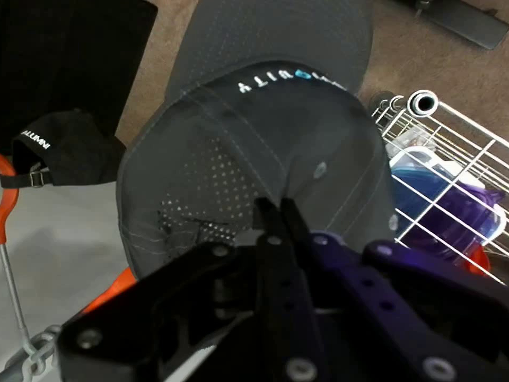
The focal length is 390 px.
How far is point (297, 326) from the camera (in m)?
0.081
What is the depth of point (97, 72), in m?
1.331
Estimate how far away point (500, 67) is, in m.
1.187
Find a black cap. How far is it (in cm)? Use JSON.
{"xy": [64, 155], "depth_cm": 54.1}
